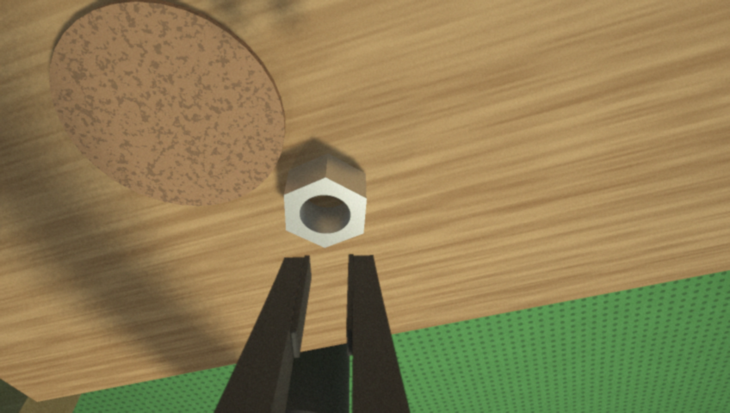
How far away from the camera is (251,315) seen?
0.985ft

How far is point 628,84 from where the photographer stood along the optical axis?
0.200 m

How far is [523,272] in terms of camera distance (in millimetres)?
277

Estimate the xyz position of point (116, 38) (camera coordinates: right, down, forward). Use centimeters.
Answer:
(-9.8, -6.7, 18.0)

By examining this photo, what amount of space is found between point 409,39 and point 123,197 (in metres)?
0.165

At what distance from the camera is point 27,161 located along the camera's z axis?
0.221m

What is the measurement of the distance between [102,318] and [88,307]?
0.51 inches

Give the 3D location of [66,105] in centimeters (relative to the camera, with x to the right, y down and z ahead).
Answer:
(-13.0, -4.4, 19.8)

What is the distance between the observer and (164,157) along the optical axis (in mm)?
216

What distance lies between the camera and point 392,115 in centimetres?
20.8

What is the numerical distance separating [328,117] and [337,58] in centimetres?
2.8

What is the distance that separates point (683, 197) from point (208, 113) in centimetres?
24.5

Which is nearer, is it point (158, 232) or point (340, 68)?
point (340, 68)

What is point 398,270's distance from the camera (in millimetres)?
275

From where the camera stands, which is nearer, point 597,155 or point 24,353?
point 597,155

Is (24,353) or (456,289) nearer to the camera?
(456,289)

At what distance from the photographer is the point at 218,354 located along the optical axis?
0.329 m

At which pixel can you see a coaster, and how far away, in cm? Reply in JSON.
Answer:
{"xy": [168, 102], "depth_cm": 19.8}

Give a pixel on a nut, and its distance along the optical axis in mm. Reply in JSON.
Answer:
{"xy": [320, 218], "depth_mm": 235}
